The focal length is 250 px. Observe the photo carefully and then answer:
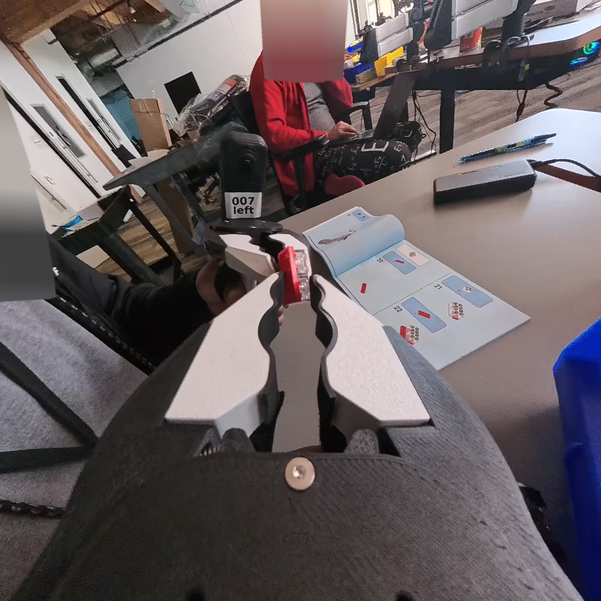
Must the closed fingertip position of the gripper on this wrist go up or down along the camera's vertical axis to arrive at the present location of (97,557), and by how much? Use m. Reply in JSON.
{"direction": "down", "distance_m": 0.055}

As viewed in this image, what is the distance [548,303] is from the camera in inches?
9.89

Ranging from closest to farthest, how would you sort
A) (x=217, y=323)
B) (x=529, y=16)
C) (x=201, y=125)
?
(x=217, y=323) < (x=529, y=16) < (x=201, y=125)

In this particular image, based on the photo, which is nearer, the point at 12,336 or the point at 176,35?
the point at 12,336

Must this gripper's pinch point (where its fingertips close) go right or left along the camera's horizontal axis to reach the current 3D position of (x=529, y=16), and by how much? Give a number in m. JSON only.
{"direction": "right", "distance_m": 0.904}

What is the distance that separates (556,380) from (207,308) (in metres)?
0.349

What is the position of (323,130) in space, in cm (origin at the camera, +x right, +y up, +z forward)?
(11.5, 86.1, 127.4)

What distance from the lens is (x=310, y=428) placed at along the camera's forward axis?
0.250 m

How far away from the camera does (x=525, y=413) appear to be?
0.655ft

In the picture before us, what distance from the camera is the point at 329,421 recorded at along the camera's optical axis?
24.1 cm

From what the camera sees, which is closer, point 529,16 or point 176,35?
point 529,16

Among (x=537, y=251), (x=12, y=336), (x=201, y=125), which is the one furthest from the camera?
(x=201, y=125)

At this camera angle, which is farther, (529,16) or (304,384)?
(529,16)

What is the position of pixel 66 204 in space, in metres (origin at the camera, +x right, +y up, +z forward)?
(-3.284, 1.351, 3.539)

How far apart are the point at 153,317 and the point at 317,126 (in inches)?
51.37

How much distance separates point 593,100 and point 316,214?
10.443ft

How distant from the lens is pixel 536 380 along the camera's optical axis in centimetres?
21.2

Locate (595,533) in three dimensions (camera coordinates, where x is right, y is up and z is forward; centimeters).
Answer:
(14.4, -11.4, 12.3)

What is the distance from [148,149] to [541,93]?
3.833 meters

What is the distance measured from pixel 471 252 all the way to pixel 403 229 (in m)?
0.114

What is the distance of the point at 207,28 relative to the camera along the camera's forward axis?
481.3 cm

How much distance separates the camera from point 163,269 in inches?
91.65

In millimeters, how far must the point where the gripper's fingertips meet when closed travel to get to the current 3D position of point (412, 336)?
185

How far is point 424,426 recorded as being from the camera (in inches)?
2.52

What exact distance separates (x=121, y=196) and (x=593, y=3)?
254.3 cm

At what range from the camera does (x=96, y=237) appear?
1414 mm

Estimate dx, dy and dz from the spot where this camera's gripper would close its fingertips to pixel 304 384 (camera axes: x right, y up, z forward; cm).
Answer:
(0.6, -11.0, 13.3)
